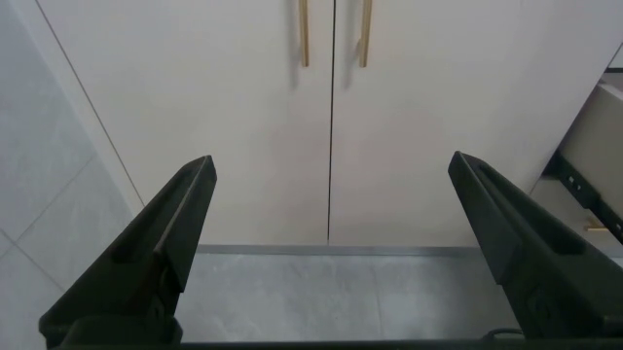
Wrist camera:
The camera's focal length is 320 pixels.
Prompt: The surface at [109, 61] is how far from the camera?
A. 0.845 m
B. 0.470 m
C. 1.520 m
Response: B.

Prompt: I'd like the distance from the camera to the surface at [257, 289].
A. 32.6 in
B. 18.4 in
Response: A.

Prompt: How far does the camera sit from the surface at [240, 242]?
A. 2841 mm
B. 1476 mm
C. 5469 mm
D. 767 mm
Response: D.

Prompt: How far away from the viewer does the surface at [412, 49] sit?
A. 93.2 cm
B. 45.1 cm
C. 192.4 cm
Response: B.

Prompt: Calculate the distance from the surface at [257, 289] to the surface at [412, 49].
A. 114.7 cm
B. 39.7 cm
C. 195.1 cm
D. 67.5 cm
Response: D.

